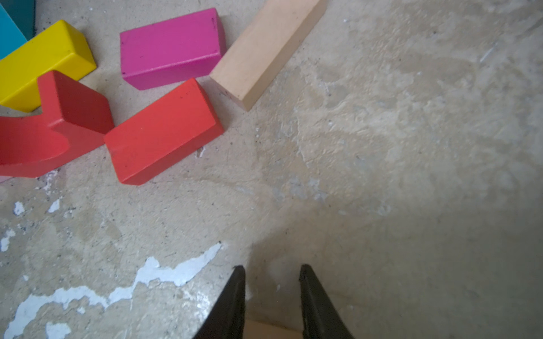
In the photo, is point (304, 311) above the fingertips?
No.
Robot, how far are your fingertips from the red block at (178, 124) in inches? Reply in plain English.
It measures 3.5 inches.
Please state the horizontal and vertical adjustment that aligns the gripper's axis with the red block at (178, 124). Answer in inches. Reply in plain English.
The gripper should go 1.9 inches to the left and 2.4 inches up.
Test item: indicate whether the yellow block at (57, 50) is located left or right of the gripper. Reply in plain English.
It's left for the yellow block at (57, 50).
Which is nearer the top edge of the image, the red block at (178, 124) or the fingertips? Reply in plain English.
The red block at (178, 124) is closer to the top edge than the fingertips.
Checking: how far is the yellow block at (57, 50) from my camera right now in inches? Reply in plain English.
Depth: 4.7 inches.
